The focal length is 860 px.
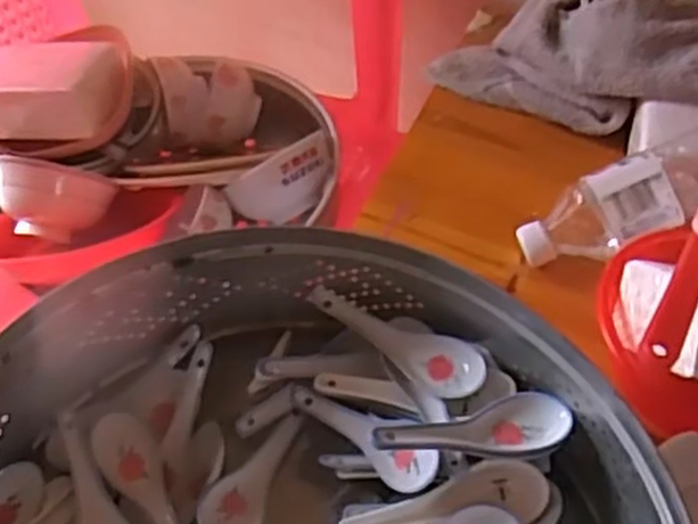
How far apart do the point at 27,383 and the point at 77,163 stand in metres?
0.310

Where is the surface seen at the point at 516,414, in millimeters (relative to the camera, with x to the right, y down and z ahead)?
(100, 91, 518)

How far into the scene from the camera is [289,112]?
36.23 inches

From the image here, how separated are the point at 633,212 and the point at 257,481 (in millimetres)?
321

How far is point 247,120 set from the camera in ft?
2.857

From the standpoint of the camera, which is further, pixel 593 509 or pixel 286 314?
pixel 286 314

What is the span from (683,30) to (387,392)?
14.43 inches

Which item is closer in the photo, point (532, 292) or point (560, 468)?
point (560, 468)

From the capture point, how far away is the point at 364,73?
90.7cm

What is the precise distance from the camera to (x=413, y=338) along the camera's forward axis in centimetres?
57.0

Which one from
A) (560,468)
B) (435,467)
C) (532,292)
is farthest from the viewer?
(532,292)

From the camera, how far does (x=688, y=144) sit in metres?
0.620

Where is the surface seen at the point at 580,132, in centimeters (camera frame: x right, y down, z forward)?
(19.3, -10.8, 72.1)

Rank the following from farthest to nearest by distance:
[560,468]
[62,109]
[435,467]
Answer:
1. [62,109]
2. [560,468]
3. [435,467]

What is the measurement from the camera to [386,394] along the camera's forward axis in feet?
1.785

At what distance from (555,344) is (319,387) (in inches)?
6.07

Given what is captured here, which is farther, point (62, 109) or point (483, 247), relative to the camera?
point (62, 109)

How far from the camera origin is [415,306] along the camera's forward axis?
566 millimetres

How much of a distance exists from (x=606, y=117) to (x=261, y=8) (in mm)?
538

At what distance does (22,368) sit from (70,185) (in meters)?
0.284

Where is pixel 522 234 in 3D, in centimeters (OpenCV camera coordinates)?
(13.0, -2.1, 65.0)

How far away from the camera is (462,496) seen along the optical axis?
1.689ft

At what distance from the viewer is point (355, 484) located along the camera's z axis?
1.741 ft
